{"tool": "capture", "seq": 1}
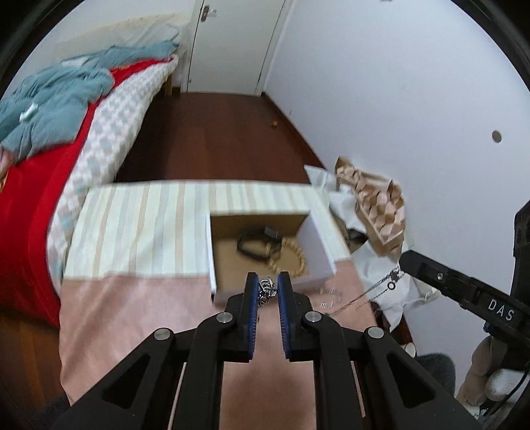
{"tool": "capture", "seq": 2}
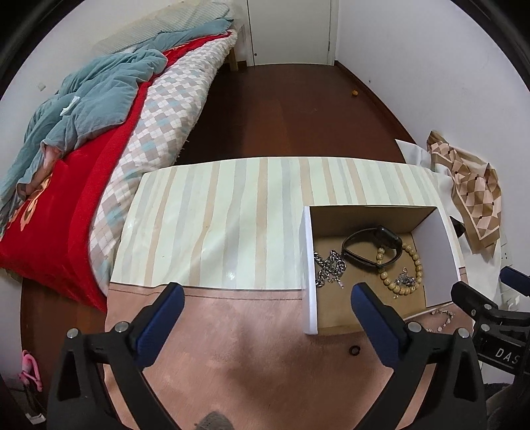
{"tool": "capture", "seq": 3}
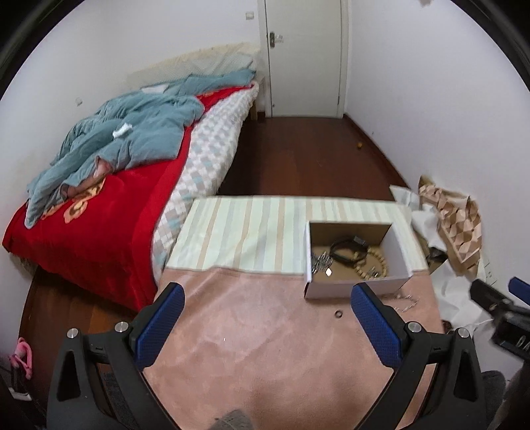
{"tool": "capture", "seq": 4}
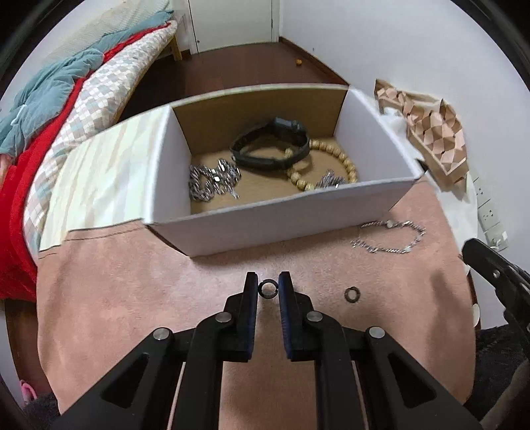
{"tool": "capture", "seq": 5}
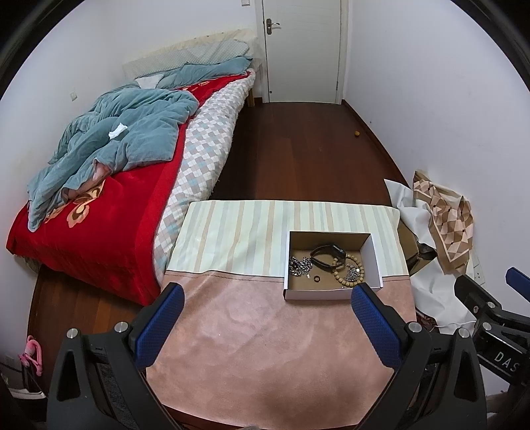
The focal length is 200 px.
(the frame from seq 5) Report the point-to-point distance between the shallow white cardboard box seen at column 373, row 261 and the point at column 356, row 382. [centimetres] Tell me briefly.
They're about 24.6 centimetres apart.

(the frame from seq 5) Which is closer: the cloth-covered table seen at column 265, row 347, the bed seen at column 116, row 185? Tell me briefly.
the cloth-covered table

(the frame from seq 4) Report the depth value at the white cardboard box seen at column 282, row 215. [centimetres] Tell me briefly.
Its depth is about 12.0 centimetres.

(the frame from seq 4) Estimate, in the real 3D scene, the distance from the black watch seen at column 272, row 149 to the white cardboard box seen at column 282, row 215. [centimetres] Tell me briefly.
It comes to 11.5 centimetres.

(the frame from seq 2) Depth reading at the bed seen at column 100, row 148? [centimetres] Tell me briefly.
31.5 centimetres or so.

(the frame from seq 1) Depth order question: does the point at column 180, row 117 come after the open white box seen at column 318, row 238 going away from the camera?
yes

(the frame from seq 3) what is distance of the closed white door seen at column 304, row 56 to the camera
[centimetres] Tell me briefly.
156.3 centimetres or so.

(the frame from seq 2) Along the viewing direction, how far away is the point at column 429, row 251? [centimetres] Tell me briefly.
It's about 20.0 centimetres away.

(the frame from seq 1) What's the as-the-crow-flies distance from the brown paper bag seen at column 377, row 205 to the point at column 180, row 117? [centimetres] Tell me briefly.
I'd say 153.7 centimetres.

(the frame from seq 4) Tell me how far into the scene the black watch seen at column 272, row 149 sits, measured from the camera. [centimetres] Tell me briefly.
Around 20.7 centimetres.

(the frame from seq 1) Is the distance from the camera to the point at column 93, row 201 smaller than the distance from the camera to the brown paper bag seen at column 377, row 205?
yes

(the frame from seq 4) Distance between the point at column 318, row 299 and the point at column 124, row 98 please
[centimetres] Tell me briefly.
The distance is about 64.6 centimetres.

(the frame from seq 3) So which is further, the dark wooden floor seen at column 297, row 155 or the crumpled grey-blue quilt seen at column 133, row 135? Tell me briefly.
The dark wooden floor is farther.

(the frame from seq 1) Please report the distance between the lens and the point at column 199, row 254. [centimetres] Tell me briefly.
Its depth is about 32.2 centimetres.

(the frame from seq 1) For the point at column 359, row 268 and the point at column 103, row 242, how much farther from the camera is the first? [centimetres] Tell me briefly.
Depth difference is 50.5 centimetres.

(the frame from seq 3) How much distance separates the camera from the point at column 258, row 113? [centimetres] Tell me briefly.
Roughly 212.2 centimetres.

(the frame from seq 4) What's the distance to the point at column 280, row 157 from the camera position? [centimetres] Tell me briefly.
Around 20.3 centimetres.

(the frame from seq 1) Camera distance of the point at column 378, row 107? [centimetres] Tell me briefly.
Estimated at 77.8 centimetres.

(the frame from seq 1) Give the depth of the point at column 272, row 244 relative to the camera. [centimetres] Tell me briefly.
Its depth is about 36.1 centimetres.

